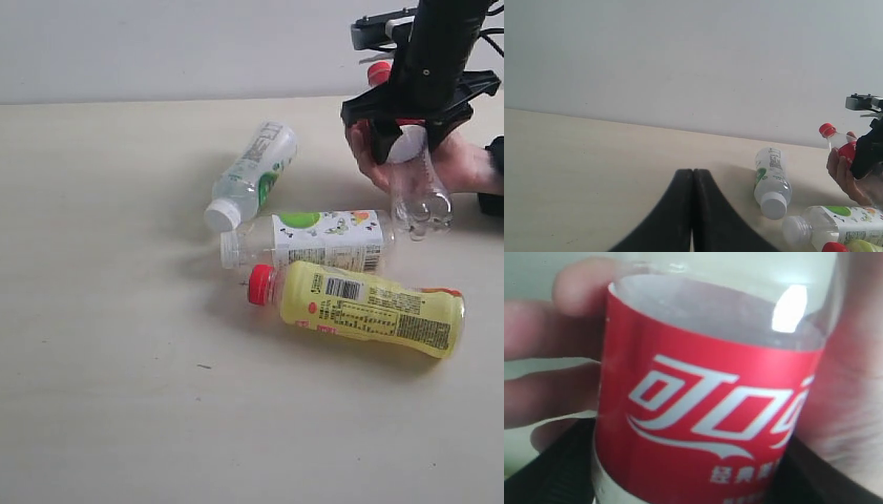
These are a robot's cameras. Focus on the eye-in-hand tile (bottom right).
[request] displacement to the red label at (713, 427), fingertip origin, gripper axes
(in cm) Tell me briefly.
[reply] Should be 0.9 cm to the right, 2.7 cm up and 3.3 cm back.
